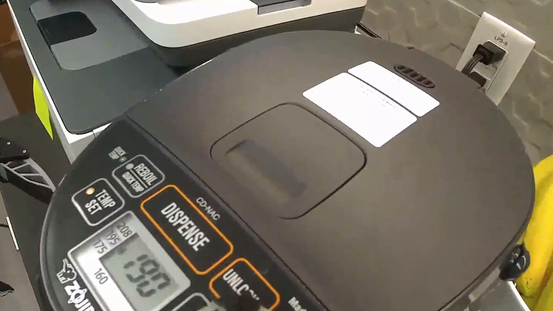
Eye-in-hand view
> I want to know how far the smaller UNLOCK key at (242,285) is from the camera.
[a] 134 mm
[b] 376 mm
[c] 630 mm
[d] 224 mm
a
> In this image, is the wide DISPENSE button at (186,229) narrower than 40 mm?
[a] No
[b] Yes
b
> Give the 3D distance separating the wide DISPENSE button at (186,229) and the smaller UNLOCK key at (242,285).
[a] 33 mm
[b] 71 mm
a
